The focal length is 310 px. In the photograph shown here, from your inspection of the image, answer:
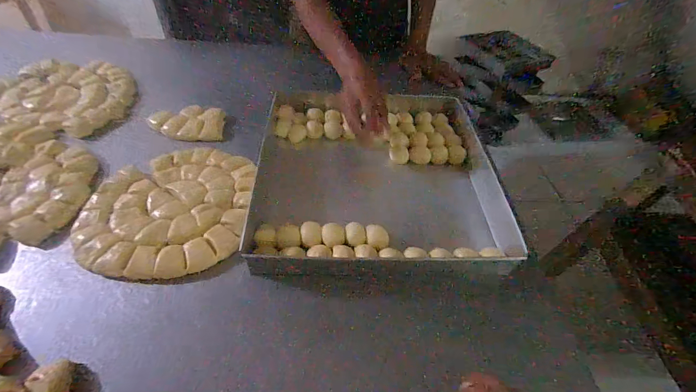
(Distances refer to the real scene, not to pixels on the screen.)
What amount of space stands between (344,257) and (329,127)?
323mm

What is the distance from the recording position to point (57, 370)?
1.170 feet

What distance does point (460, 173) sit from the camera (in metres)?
0.623

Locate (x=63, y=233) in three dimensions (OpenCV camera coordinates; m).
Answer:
(-0.446, 0.059, 0.482)

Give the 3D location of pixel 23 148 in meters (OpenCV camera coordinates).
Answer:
(-0.603, -0.088, 0.572)

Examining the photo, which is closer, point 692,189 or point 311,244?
point 692,189

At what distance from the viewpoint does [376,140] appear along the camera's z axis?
657 mm

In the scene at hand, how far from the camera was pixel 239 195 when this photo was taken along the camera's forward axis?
0.541 m

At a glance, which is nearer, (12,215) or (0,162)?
(12,215)

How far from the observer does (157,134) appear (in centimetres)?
64.2

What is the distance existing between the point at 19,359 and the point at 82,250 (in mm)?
145

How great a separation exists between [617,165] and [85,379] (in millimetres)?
691

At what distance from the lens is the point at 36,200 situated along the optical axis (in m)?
0.498

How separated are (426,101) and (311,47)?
0.289 meters

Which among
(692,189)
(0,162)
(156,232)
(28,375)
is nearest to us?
(692,189)

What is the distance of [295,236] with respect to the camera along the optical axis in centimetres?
49.0

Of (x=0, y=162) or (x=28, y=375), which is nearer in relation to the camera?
(x=28, y=375)

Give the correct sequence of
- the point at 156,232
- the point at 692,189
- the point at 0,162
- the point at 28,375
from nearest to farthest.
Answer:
the point at 692,189, the point at 28,375, the point at 156,232, the point at 0,162

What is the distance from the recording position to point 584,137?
432mm

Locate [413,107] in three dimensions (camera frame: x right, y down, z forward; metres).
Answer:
(0.152, -0.205, 0.718)

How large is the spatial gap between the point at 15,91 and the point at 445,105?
976 millimetres

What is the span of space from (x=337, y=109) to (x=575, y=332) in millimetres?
569

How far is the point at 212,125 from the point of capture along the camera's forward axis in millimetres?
664
